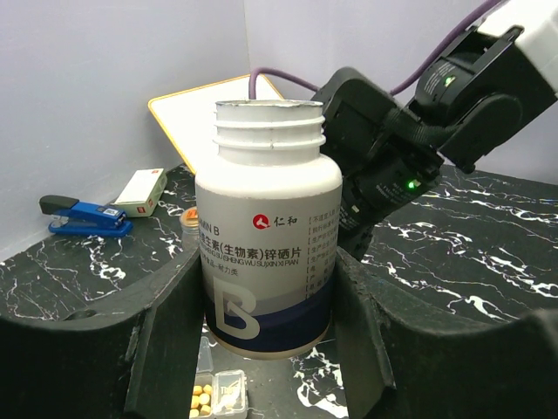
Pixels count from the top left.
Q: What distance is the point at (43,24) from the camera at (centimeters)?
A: 51.7cm
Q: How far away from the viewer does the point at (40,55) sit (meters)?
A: 0.525m
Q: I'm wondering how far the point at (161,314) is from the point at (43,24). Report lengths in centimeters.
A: 62.2cm
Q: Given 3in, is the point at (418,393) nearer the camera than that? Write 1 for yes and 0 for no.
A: 1
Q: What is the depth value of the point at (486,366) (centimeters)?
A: 4.4cm
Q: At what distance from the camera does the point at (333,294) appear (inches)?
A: 5.2in
